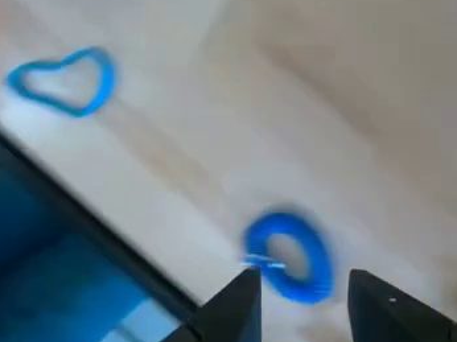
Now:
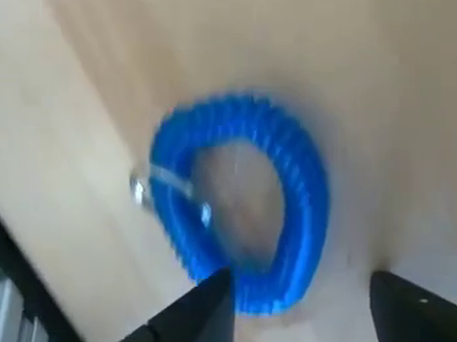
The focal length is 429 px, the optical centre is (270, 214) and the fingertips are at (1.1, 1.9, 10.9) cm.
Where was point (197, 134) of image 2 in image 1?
[263, 231]
